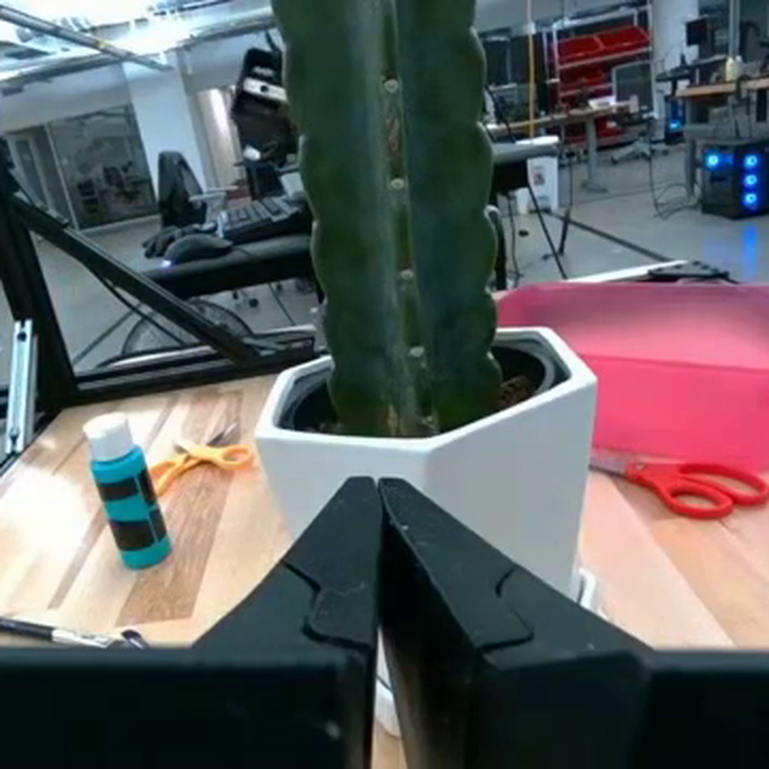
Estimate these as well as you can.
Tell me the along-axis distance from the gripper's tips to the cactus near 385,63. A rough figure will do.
Around 15 cm

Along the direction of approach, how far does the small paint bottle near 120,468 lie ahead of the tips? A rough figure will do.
Around 29 cm

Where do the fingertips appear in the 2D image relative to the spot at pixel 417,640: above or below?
Above

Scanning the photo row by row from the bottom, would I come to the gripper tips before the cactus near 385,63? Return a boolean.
True

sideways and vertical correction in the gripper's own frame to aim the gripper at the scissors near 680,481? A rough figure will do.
Right by 21 cm, down by 15 cm

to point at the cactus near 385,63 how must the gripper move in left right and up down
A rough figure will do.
Right by 1 cm, up by 8 cm

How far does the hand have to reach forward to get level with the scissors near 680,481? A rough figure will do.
Around 28 cm

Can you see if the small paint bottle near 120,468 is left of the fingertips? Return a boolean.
True

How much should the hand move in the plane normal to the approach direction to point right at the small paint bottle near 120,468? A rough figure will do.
Left by 13 cm, down by 14 cm

